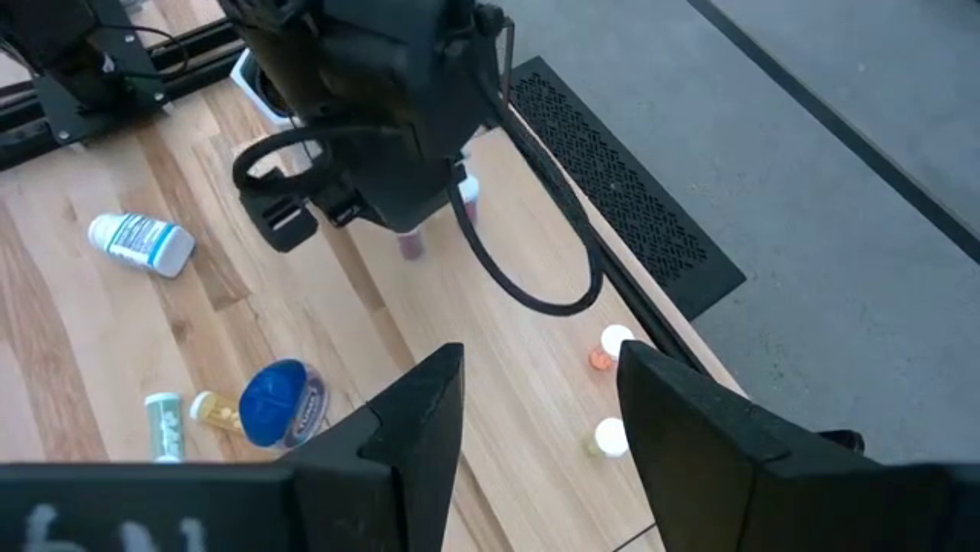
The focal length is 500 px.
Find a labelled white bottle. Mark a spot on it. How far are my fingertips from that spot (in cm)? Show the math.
Where the fingertips would meet: pixel (541, 363), depth ≈ 10.9 cm
Labelled white bottle: pixel (147, 243), depth ≈ 48.7 cm
Forward = object depth − fingertip depth = 48.7 − 10.9 = 37.8 cm
Right of the fingertips ≈ -35.4 cm
Down from the fingertips ≈ -5.4 cm
Distance = √(forward² + right² + down²) = √(37.8² + (-35.4)² + (-5.4)²) = 52.1 cm
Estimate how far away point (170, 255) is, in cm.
49.9
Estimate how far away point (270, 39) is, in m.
0.231
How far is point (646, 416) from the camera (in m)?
0.088
